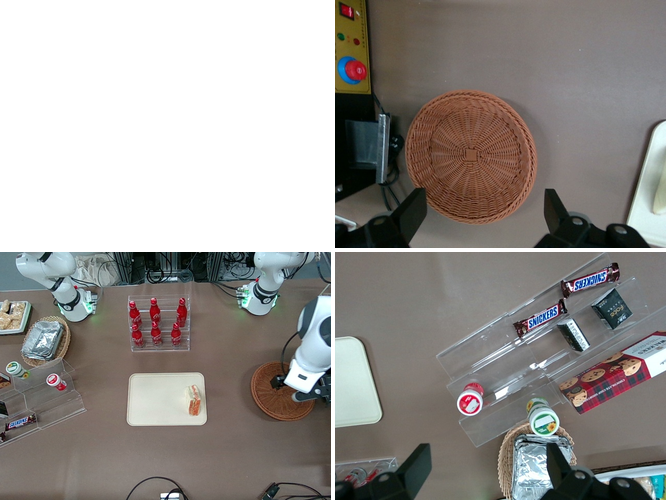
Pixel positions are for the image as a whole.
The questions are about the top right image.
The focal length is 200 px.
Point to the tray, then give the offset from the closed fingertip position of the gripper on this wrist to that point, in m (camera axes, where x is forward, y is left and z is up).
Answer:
[650, 181], offset (0.250, -0.320, -0.062)

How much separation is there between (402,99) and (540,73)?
1.114 ft

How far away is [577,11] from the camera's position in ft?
1.32

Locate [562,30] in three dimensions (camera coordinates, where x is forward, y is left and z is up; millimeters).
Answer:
(413, -125, 199)

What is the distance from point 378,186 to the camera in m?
0.54

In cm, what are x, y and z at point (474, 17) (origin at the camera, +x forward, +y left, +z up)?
(44.2, 6.0, 24.1)

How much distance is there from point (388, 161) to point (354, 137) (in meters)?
0.10

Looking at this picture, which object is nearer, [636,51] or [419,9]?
[636,51]

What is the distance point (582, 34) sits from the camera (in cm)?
40.7

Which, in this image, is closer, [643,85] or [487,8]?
[643,85]

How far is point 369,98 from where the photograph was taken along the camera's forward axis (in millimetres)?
493

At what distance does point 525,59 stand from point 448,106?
0.649 ft

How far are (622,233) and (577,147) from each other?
361mm

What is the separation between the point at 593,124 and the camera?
16.70 inches

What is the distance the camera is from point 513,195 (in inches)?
17.12

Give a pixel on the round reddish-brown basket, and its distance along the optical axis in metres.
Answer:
(470, 155), 0.470 metres

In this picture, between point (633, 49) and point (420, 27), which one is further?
point (420, 27)

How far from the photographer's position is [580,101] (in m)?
0.42

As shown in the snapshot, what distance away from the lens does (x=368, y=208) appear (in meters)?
0.56
